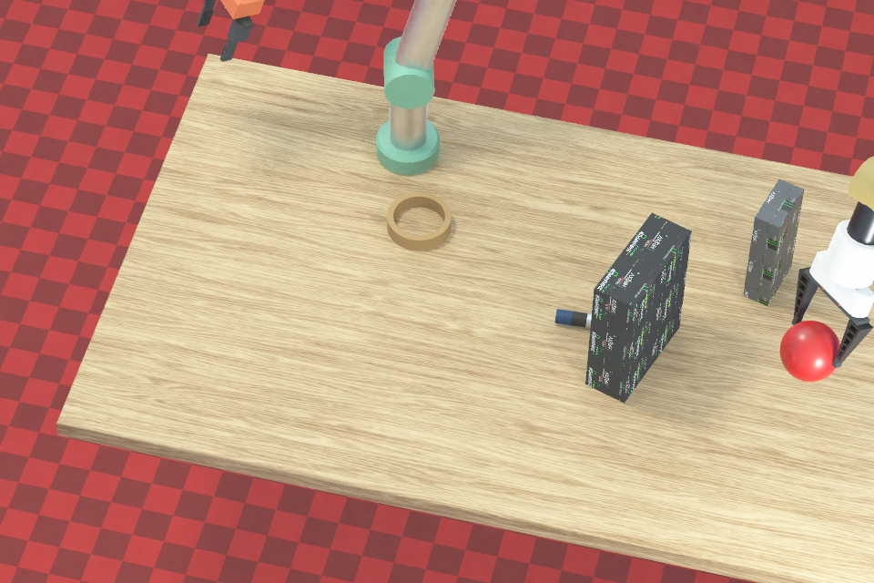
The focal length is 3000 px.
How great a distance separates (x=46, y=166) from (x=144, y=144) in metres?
0.19

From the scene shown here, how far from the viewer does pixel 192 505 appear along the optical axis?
5226mm

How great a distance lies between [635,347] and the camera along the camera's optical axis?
13.583 ft

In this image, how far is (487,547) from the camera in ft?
17.00

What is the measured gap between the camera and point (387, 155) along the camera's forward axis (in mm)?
4459

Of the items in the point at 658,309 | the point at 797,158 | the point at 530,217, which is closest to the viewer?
the point at 658,309

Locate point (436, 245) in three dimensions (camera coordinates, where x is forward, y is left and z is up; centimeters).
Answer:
(438.6, 0.1, 6.7)

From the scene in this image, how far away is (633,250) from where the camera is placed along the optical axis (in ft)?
13.49

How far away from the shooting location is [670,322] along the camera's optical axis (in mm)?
4243

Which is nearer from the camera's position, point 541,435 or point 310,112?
point 541,435

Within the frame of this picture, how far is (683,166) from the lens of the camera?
14.762ft

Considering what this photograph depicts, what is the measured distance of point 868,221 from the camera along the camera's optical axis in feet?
12.10

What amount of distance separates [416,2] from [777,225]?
23.58 inches

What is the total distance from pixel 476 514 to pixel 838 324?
24.44 inches

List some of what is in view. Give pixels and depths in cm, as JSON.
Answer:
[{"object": "battery", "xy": [573, 318], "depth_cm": 428.4}]

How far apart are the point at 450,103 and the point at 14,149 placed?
144.0 centimetres

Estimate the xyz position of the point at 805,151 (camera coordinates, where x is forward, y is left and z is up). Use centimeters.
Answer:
(578.2, -71.0, 26.9)

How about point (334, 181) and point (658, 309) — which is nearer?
point (658, 309)
